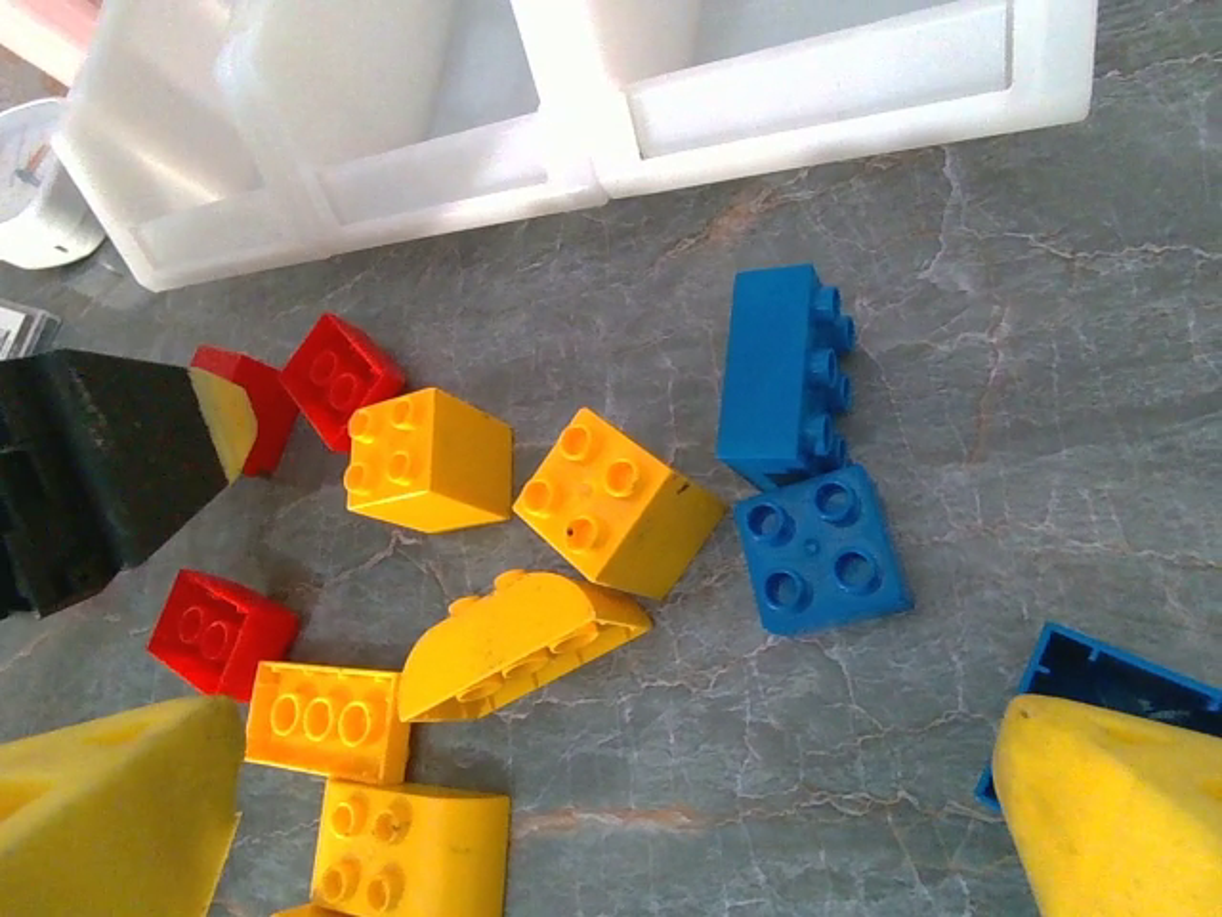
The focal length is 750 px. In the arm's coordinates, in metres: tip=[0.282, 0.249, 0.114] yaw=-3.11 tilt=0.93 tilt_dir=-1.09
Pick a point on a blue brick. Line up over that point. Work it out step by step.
Blue brick: pixel (825, 568)
Where the gripper would land: (829, 730)
Offset right in the image ≈ 0.008 m
Offset up in the image ≈ 0.034 m
Image right, in the arm's axes = (cos(yaw), sin(yaw)) = (cos(-3.11), sin(-3.11)) = (-1.000, -0.032)
Image up, in the arm's axes = (-sin(yaw), cos(yaw)) = (0.032, -1.000)
Move = offset right × image right + offset up × image up = 0.008 × (-1.000, -0.032) + 0.034 × (0.032, -1.000) = (-0.007, -0.034) m
Target = tip + move = (0.282, 0.249) + (-0.007, -0.034) = (0.275, 0.215) m
Distance to move = √((-0.007)² + (-0.034)²) = 0.035 m
Lined up to begin with (within 0.02 m)? 0.035 ≥ 0.02, so no
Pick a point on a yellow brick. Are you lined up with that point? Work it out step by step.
Yellow brick: pixel (430, 469)
Where the gripper would land: (829, 730)
Offset right in the image ≈ -0.092 m
Offset up in the image ≈ 0.067 m
Image right, in the arm's axes = (cos(yaw), sin(yaw)) = (cos(-3.11), sin(-3.11)) = (-1.000, -0.032)
Image up, in the arm's axes = (-sin(yaw), cos(yaw)) = (0.032, -1.000)
Move = offset right × image right + offset up × image up = -0.092 × (-1.000, -0.032) + 0.067 × (0.032, -1.000) = (0.094, -0.064) m
Target = tip + move = (0.282, 0.249) + (0.094, -0.064) = (0.376, 0.185) m
Distance to move = √(0.094² + (-0.064)²) = 0.114 m
Lined up (within 0.02 m)? 0.114 ≥ 0.02, so no
